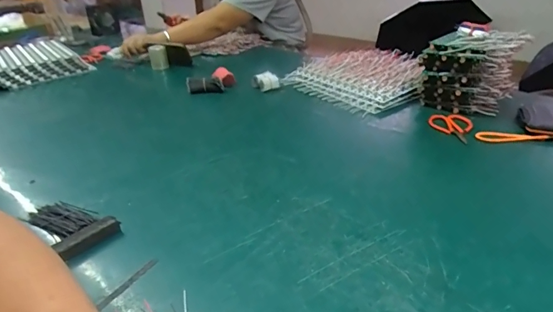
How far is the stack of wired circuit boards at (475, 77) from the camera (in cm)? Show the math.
Edges: (421, 102), (532, 37)
True span parallel to the image plane ≈ 27.6 cm
Apparent span = √((532 − 421)² + (102 − 37)²) = 129 px
Focal length ≈ 380 px
Distance from the camera = focal length × true span ÷ apparent span = 380 × 27.6 ÷ 129 = 81.3 cm
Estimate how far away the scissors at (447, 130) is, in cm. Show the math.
Edges: (427, 122), (467, 142)
True span parallel to the image plane ≈ 8.9 cm
Apparent span = √((467 − 427)² + (142 − 122)²) = 45 px
Distance from the camera = focal length × true span ÷ apparent span = 380 × 8.9 ÷ 45 = 75.2 cm
